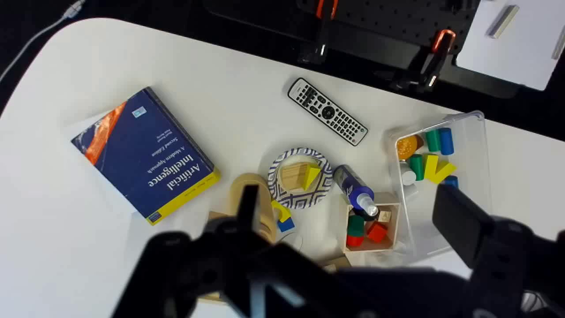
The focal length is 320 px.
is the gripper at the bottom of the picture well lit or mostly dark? it's mostly dark, almost a black silhouette.
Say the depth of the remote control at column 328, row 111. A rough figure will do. 721 millimeters
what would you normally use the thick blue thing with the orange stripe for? reading and studying
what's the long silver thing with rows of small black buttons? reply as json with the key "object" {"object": "remote control"}
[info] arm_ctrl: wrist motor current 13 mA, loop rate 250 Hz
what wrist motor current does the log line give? the log gives a wrist motor current of 13 mA.
